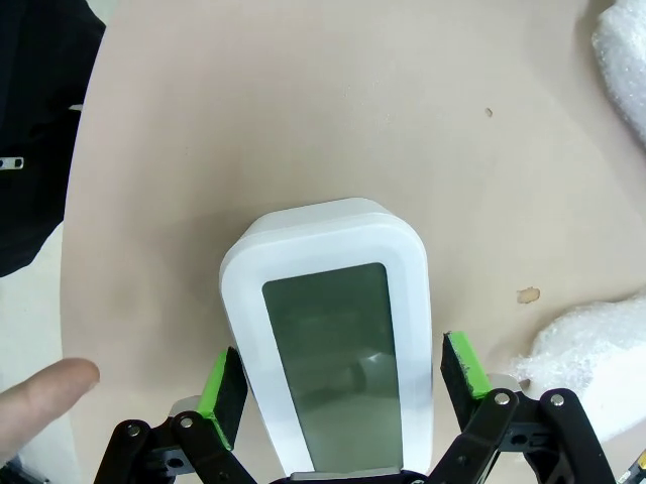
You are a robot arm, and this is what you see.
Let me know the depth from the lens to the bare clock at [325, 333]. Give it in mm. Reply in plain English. The distance from the camera to the bare clock at [325, 333] is 121 mm.
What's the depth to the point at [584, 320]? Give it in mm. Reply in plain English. Looking through the camera, the point at [584, 320] is about 159 mm away.
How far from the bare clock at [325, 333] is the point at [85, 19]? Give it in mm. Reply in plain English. The bare clock at [325, 333] lies at a distance from the point at [85, 19] of about 330 mm.
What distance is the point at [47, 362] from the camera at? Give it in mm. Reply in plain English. In camera coordinates, the point at [47, 362] has a depth of 1175 mm.
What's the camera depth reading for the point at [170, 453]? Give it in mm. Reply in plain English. The distance between the lens and the point at [170, 453] is 91 mm.
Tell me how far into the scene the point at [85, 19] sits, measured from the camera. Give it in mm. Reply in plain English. Seen from the camera, the point at [85, 19] lies at a depth of 228 mm.
